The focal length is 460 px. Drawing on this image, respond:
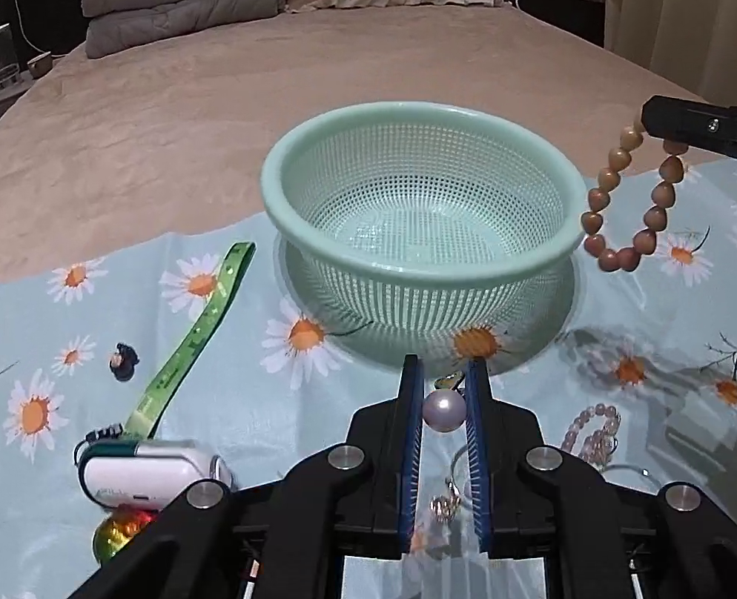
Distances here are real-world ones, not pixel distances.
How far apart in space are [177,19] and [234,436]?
1246 millimetres

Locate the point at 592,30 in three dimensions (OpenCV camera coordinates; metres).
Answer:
(0.840, -1.042, 1.391)

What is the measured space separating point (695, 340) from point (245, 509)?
312mm

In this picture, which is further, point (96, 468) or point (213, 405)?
point (213, 405)

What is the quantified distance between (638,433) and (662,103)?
7.06 inches

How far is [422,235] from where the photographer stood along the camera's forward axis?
0.343 meters

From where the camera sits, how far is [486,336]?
27.9 centimetres

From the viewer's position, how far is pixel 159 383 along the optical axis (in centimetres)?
25.0

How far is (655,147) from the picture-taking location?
45.2cm

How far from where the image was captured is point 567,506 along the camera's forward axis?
2.49 inches

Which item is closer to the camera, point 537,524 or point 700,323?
point 537,524

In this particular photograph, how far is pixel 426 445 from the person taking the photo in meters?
0.227

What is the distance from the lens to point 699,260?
304 mm

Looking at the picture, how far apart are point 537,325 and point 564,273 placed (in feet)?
0.192

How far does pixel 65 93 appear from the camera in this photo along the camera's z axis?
76.1 cm

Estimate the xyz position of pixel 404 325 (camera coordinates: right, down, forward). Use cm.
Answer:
(2.1, 1.5, 26.8)

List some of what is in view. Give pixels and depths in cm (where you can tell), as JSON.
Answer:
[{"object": "mint-green basket", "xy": [415, 212], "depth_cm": 36.5}, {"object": "bead bracelet", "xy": [632, 204]}, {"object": "pink beaded strand", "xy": [595, 431]}, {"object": "daisy-print cloth", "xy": [26, 412]}, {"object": "single pale pearl", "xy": [445, 410], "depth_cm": 12.3}]

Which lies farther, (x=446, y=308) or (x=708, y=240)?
(x=708, y=240)
